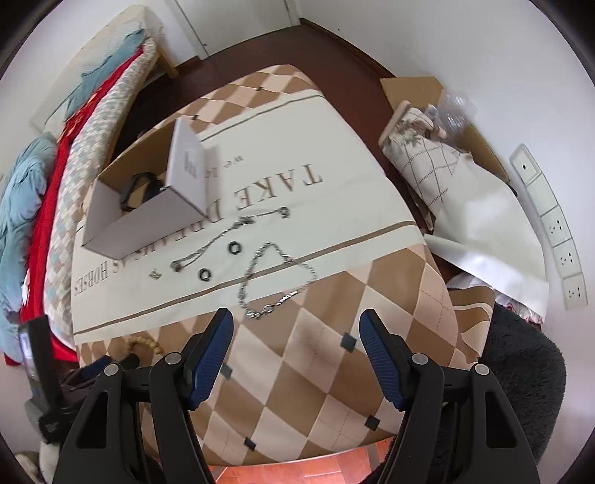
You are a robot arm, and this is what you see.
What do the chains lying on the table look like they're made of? They look like they are made of silver-coloured metal.
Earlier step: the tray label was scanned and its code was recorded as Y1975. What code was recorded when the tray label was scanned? The recorded code was Y1975.
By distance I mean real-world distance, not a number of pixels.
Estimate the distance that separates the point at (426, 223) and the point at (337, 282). It comes to 46.6 cm.
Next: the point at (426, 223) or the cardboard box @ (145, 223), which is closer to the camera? The cardboard box @ (145, 223) is in front.
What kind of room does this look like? It looks like a bedroom, with a bed along one side and a table in the middle.
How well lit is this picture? Bright and evenly lit.
